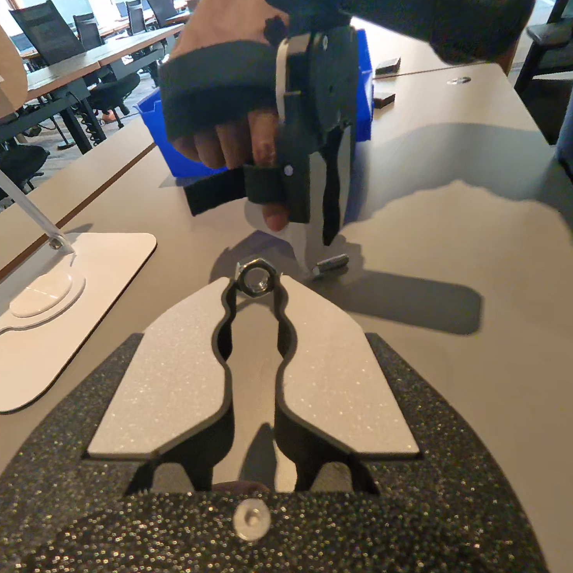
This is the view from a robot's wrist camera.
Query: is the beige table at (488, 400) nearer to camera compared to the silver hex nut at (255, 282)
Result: no
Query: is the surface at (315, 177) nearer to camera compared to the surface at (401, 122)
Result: yes
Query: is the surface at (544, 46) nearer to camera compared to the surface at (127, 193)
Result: no
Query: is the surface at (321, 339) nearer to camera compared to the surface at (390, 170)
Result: yes
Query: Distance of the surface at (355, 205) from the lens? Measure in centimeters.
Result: 35.0
